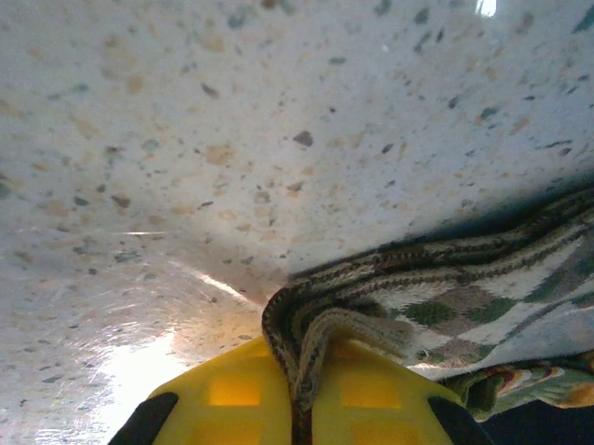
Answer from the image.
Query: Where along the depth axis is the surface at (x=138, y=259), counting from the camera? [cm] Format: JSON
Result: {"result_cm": 6.1}
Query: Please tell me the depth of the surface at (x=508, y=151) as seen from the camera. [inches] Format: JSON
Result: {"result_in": 2.5}
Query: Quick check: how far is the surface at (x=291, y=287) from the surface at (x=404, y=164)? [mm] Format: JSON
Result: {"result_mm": 35}
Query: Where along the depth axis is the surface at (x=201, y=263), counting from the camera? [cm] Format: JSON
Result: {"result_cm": 6.6}
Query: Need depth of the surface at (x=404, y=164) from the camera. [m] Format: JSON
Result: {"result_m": 0.059}
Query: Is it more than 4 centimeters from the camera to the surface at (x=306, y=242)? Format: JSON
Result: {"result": true}
